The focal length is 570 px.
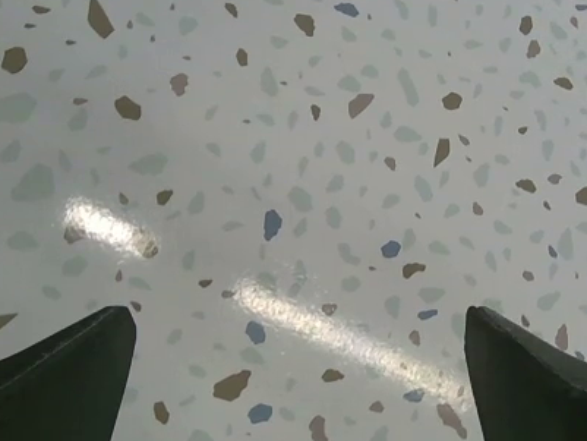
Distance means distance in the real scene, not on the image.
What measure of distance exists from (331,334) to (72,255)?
174 millimetres

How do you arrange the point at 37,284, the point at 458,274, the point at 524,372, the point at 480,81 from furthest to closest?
the point at 480,81 → the point at 458,274 → the point at 37,284 → the point at 524,372

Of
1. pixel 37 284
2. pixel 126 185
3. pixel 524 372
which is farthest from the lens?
pixel 126 185

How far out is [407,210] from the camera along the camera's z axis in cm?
42.2

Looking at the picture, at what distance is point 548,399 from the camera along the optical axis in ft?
0.30

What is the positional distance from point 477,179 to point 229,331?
0.23 metres

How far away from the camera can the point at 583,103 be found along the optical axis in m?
0.48

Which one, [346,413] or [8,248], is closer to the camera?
[8,248]

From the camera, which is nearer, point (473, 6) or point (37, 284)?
point (37, 284)

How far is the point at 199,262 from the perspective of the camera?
1.240 feet

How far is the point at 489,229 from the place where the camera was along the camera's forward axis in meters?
0.43

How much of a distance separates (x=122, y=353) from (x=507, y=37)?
44.7 centimetres

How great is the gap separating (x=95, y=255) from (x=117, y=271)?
0.02 m

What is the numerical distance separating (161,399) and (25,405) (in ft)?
0.90

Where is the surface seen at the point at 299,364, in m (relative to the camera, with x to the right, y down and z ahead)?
(0.004, 0.095, 0.379)

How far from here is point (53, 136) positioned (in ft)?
1.22

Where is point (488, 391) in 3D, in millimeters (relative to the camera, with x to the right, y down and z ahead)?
(44, 38, 125)

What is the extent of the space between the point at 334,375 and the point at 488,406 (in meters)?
0.27

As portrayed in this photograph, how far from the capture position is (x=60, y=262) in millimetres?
358

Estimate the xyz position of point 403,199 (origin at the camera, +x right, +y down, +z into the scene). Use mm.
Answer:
(82, -15, 423)

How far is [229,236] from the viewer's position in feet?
1.27

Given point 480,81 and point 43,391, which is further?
point 480,81

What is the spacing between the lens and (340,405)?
38.0 centimetres
